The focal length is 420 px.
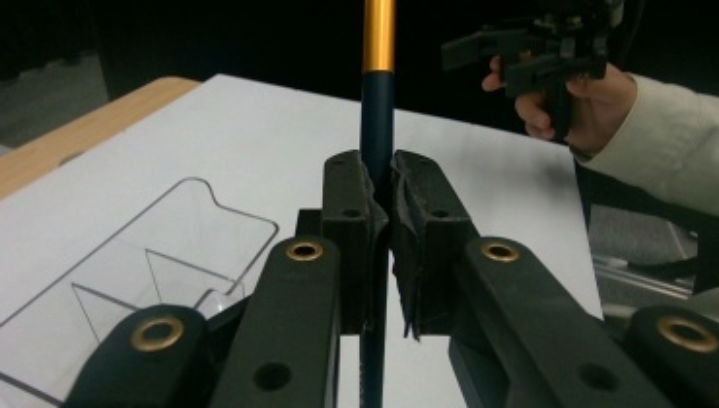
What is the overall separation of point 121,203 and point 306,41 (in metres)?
0.67

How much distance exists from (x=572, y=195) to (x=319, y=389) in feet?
1.53

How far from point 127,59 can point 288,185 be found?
1133 mm

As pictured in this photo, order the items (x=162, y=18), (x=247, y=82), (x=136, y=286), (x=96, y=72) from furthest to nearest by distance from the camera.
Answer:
(x=96, y=72) > (x=162, y=18) > (x=247, y=82) > (x=136, y=286)

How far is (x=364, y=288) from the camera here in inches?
3.28

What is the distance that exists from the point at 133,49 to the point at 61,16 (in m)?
1.48

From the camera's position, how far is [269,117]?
0.54 metres

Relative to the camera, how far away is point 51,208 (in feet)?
1.18

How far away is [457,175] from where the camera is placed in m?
0.46

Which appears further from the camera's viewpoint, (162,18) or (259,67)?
(162,18)

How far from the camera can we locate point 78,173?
405 mm

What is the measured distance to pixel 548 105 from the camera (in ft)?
1.21

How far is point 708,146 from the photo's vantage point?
35.6 cm

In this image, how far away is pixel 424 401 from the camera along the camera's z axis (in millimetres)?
253

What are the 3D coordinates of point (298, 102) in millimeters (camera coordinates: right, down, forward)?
(-85, -142, 586)

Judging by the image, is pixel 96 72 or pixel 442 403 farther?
pixel 96 72

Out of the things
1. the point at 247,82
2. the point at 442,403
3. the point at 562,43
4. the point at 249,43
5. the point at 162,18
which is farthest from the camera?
the point at 162,18

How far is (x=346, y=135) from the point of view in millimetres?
520

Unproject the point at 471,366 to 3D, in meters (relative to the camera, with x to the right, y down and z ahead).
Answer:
(0.020, 0.029, 0.077)

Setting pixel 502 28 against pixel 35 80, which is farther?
pixel 35 80

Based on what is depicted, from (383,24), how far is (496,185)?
37.3 cm

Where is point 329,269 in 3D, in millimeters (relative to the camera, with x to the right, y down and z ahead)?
(-5, 11, 70)
